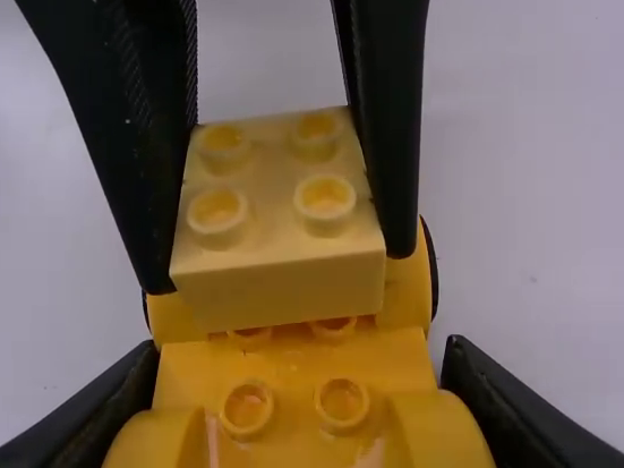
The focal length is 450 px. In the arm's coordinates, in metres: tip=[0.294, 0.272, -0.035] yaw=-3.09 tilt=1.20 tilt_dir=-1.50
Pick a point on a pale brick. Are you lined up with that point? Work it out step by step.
Pale brick: pixel (281, 213)
Spot straight below the gripper: (306, 364)
Error right in the picture: about -0.002 m
Error up in the picture: about 0.010 m
Picture right, in the arm's axes = (cos(yaw), sin(yaw)) = (cos(-3.09), sin(-3.09)) = (-0.999, -0.052)
Picture up, in the arm's axes = (-sin(yaw), cos(yaw)) = (0.052, -0.999)
Move = error right * picture right + error up * picture up = -0.002 * (-0.999, -0.052) + 0.010 * (0.052, -0.999) = (0.003, -0.010) m
Target = tip + move = (0.294, 0.272) + (0.003, -0.010) = (0.297, 0.262) m
Distance to move = sqrt(0.003^2 + (-0.010)^2) = 0.010 m
Lined up (within 0.02 m)? 0.010 < 0.02, so yes
